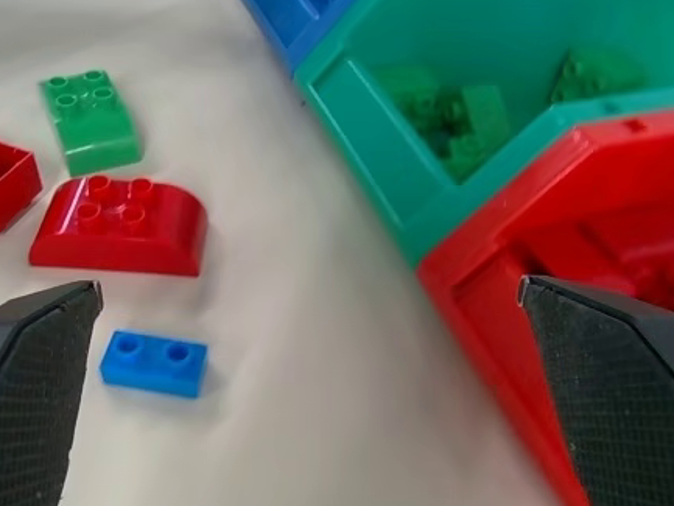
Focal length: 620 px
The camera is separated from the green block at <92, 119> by 27cm.
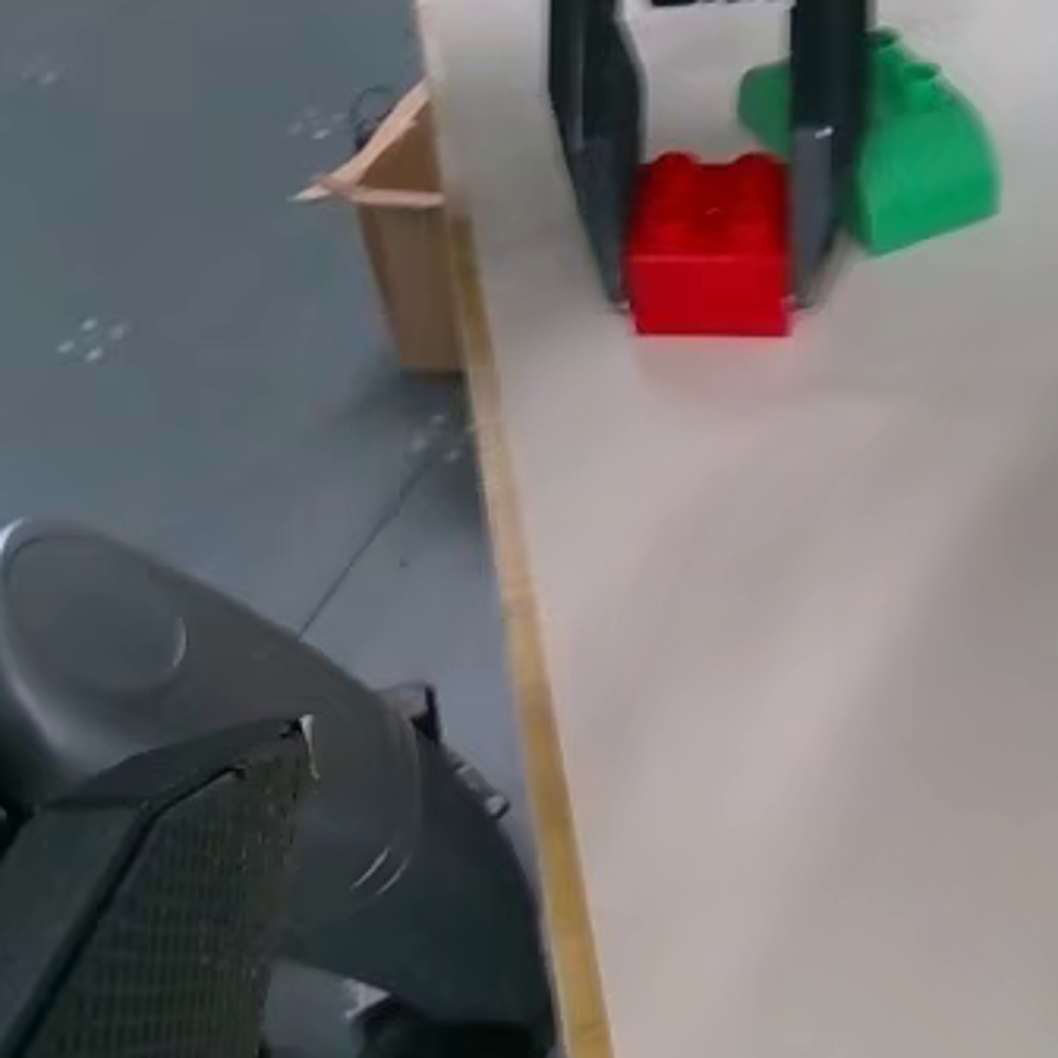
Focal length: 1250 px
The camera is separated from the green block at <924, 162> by 25cm.
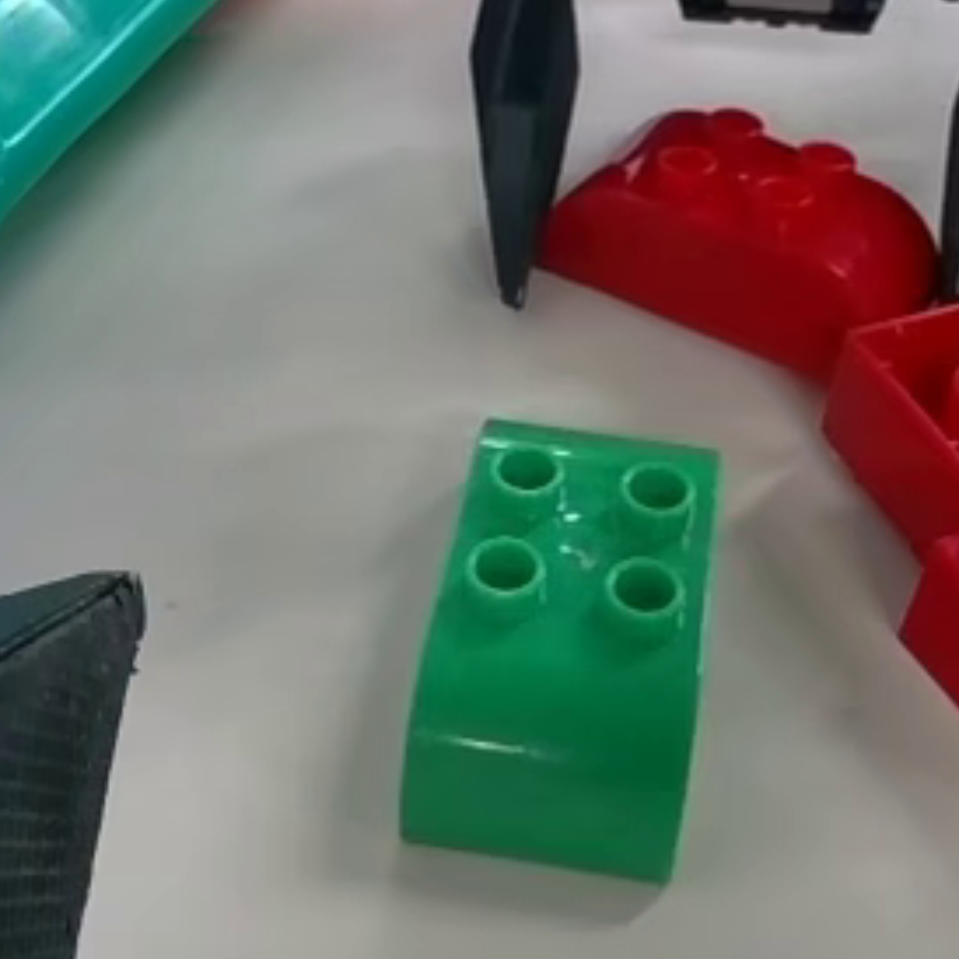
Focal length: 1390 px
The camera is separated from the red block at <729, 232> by 22cm.
